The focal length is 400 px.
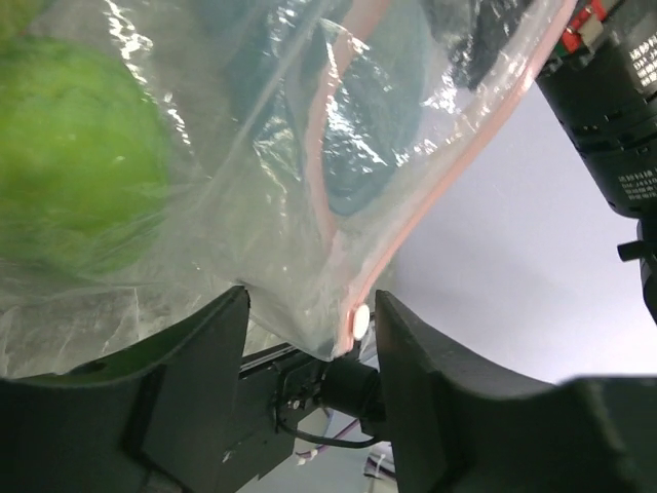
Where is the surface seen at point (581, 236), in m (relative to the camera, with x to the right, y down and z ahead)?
(0.397, -0.019, 0.620)

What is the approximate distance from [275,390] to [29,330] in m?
0.255

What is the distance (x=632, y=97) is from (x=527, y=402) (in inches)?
7.33

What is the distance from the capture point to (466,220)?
0.701 metres

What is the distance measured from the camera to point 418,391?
7.8 centimetres

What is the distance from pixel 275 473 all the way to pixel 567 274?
52.0 cm

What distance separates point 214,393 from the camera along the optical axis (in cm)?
10.5

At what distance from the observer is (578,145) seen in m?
0.202

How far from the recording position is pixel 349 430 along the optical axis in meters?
0.574

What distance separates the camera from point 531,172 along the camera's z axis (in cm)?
65.1

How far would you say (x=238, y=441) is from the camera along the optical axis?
1.217 feet

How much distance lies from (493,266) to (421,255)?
0.411ft

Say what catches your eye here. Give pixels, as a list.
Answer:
- green round fruit [72,175]

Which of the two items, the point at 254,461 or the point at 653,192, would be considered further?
the point at 254,461

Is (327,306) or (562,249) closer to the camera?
(327,306)

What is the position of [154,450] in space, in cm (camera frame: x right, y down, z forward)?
(-3.0, 3.5, 7.0)

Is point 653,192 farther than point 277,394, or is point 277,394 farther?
point 277,394

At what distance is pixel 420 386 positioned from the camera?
76 millimetres
